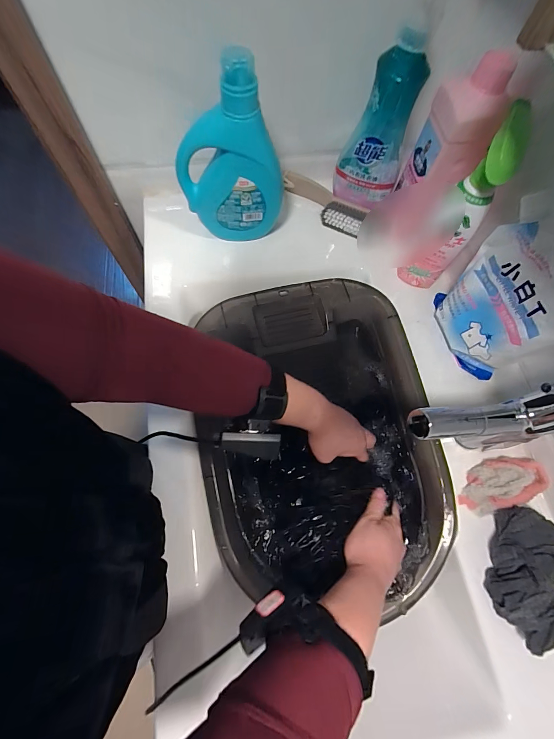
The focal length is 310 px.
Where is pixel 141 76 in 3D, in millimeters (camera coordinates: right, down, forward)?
(-192, -415, 440)

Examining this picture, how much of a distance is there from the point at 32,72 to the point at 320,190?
1.392ft

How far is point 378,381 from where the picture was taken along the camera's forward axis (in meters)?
0.49

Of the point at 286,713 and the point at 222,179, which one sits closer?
the point at 286,713

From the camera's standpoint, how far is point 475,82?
14.70 inches

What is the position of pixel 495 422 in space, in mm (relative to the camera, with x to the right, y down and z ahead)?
(223, 54, 318)

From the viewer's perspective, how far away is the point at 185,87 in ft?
1.46

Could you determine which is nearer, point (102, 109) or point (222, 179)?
point (222, 179)

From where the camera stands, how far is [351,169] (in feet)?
1.65

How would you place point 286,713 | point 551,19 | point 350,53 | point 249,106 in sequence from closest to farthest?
point 286,713 → point 551,19 → point 249,106 → point 350,53

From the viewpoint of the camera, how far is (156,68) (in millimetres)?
419

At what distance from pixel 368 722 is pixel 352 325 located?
0.54m

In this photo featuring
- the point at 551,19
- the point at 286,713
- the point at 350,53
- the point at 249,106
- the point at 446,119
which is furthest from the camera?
the point at 350,53

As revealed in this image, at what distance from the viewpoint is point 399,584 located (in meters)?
0.39

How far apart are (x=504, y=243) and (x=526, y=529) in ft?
1.13

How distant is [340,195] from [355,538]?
53.8 centimetres

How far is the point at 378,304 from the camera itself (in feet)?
1.65

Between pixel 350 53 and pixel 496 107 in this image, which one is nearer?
pixel 496 107

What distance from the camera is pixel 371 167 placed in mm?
489

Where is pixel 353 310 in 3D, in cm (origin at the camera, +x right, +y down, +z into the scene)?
(12.8, -9.9, 52.1)

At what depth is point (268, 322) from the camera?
490mm

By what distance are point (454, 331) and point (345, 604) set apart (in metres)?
0.38

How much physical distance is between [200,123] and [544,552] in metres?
0.65
